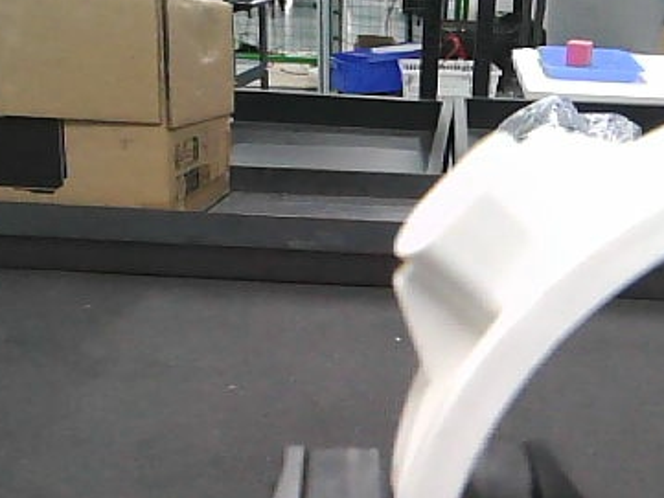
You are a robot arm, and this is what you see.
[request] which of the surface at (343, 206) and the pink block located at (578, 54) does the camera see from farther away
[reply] pink block located at (578, 54)
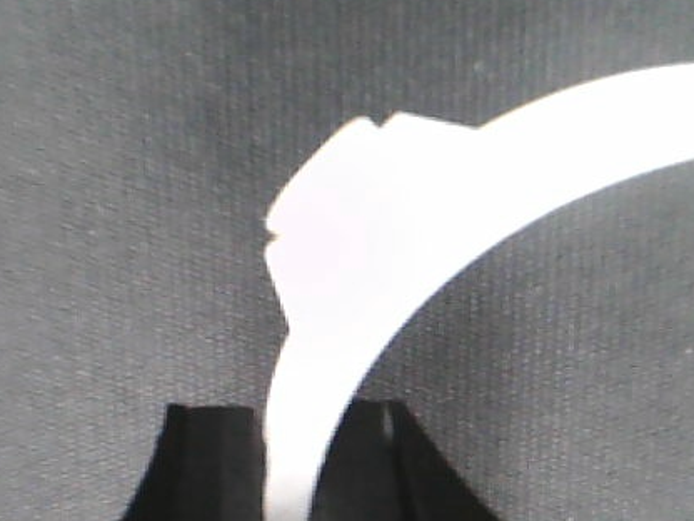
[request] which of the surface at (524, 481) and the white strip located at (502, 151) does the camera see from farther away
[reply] surface at (524, 481)
